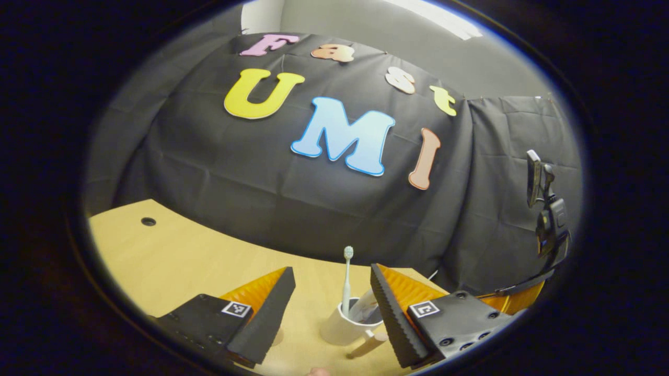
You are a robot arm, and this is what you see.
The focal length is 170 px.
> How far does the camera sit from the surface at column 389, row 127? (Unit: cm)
~74.0 centimeters
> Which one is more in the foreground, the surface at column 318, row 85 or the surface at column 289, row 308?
the surface at column 289, row 308
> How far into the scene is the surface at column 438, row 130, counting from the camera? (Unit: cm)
~82.0 centimeters
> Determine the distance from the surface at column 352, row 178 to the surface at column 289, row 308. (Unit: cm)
~59.4 centimeters
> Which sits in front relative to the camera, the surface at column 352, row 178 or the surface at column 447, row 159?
the surface at column 352, row 178
